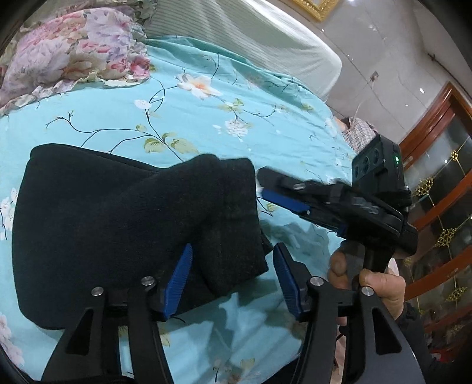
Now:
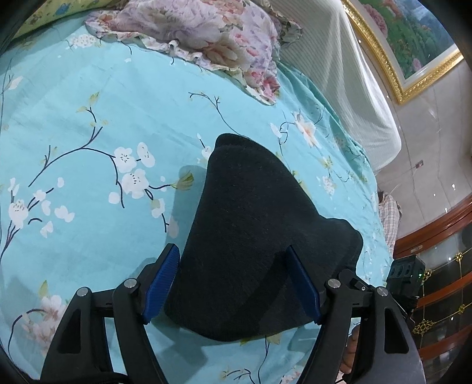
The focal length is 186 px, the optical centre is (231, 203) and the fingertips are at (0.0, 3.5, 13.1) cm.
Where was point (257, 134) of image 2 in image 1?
[114, 119]
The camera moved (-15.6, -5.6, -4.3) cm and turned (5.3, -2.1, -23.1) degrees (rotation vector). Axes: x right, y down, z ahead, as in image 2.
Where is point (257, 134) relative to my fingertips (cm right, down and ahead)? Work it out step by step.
Match in image 1: (114, 119)
Lens distortion: too large to triangulate
Depth by eye ≈ 28.7 cm
Right of the camera ≈ 4.2 cm
Down from the camera ≈ -11.3 cm
From the fingertips = (right, down, depth) - fingertips = (4.2, -11.3, 28.7) - (0.0, 3.5, 13.1) = (4.2, -14.8, 15.6) cm
Between the fingers? no
